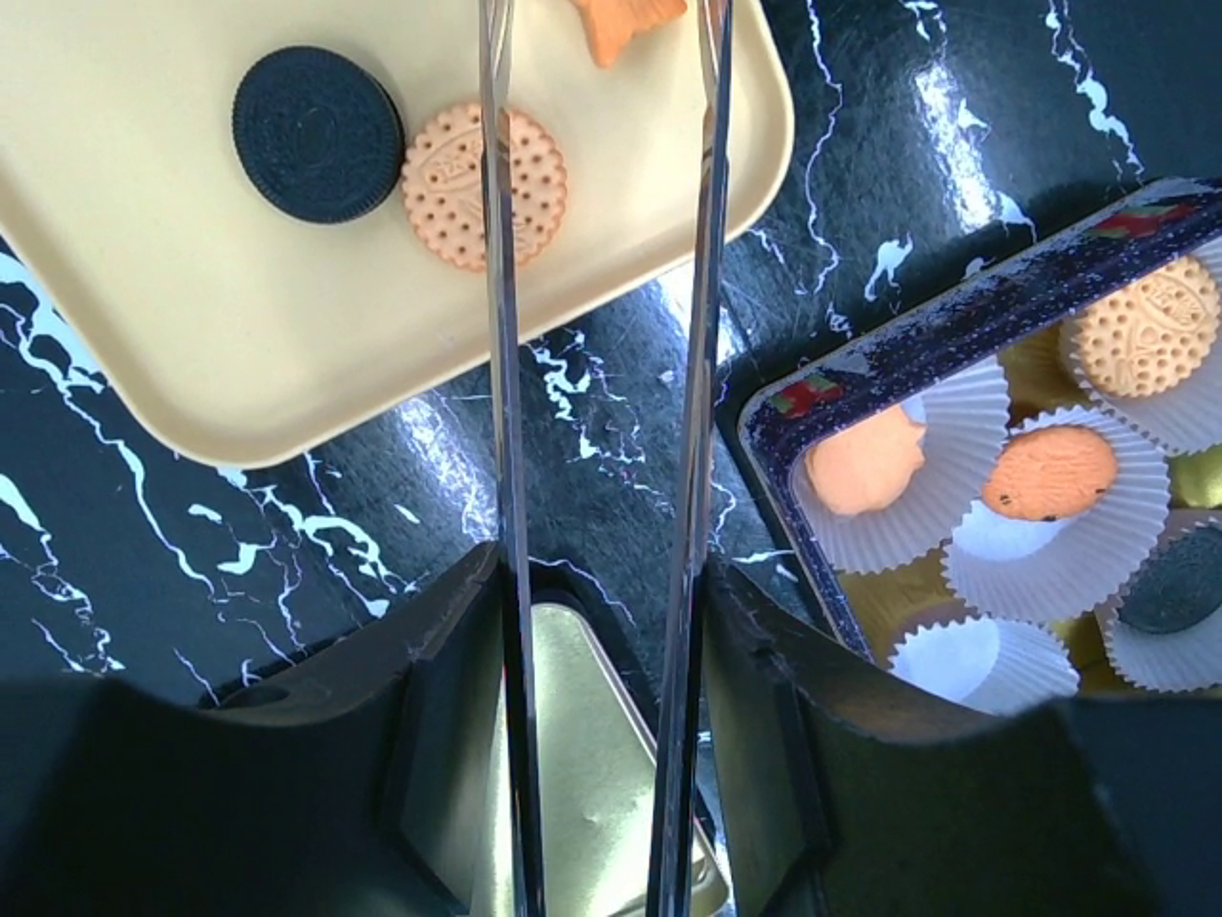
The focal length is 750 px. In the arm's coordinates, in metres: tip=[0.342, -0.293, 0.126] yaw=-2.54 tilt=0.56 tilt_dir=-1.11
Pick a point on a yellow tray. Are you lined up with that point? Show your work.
Yellow tray: pixel (249, 329)
Going straight down, the gripper lands at: (578, 423)
Offset right in the image ≈ -0.104 m
Offset up in the image ≈ 0.032 m
Image right, in the arm's axes = (cos(yaw), sin(yaw)) = (cos(-2.54), sin(-2.54)) = (-0.824, -0.566)
Image up, in the arm's axes = (-sin(yaw), cos(yaw)) = (0.566, -0.824)
Move = offset right * image right + offset up * image up = -0.104 * (-0.824, -0.566) + 0.032 * (0.566, -0.824) = (0.104, 0.032) m
Target = tip + move = (0.342, -0.293) + (0.104, 0.032) = (0.446, -0.261) m
Distance to move = sqrt(0.104^2 + 0.032^2) = 0.109 m
Lined up (within 0.02 m)? 0.109 >= 0.02, so no
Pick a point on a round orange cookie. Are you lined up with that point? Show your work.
Round orange cookie: pixel (1054, 472)
Going straight down, the gripper lands at: (578, 423)
Offset right in the image ≈ 0.158 m
Offset up in the image ≈ -0.012 m
Image right, in the arm's axes = (cos(yaw), sin(yaw)) = (cos(-2.54), sin(-2.54)) = (-0.824, -0.566)
Image up, in the arm's axes = (-sin(yaw), cos(yaw)) = (0.566, -0.824)
Move = offset right * image right + offset up * image up = 0.158 * (-0.824, -0.566) + (-0.012) * (0.566, -0.824) = (-0.137, -0.080) m
Target = tip + move = (0.342, -0.293) + (-0.137, -0.080) = (0.205, -0.373) m
Distance to move = sqrt((-0.137)^2 + (-0.080)^2) = 0.159 m
Lined up (within 0.02 m)? 0.159 >= 0.02, so no
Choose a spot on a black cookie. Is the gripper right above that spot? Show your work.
Black cookie: pixel (316, 123)
Going straight down, the gripper lands at: (578, 423)
Offset right in the image ≈ -0.074 m
Offset up in the image ≈ 0.091 m
Image right, in the arm's axes = (cos(yaw), sin(yaw)) = (cos(-2.54), sin(-2.54)) = (-0.824, -0.566)
Image up, in the arm's axes = (-sin(yaw), cos(yaw)) = (0.566, -0.824)
Move = offset right * image right + offset up * image up = -0.074 * (-0.824, -0.566) + 0.091 * (0.566, -0.824) = (0.112, -0.033) m
Target = tip + move = (0.342, -0.293) + (0.112, -0.033) = (0.454, -0.326) m
Distance to move = sqrt(0.112^2 + (-0.033)^2) = 0.117 m
Lined up (within 0.02 m)? 0.117 >= 0.02, so no
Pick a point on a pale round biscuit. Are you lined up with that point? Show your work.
Pale round biscuit: pixel (1148, 335)
Going straight down, the gripper lands at: (578, 423)
Offset right in the image ≈ 0.184 m
Offset up in the image ≈ 0.034 m
Image right, in the arm's axes = (cos(yaw), sin(yaw)) = (cos(-2.54), sin(-2.54)) = (-0.824, -0.566)
Image up, in the arm's axes = (-sin(yaw), cos(yaw)) = (0.566, -0.824)
Move = offset right * image right + offset up * image up = 0.184 * (-0.824, -0.566) + 0.034 * (0.566, -0.824) = (-0.132, -0.132) m
Target = tip + move = (0.342, -0.293) + (-0.132, -0.132) = (0.210, -0.425) m
Distance to move = sqrt((-0.132)^2 + (-0.132)^2) = 0.187 m
Lined up (within 0.02 m)? 0.187 >= 0.02, so no
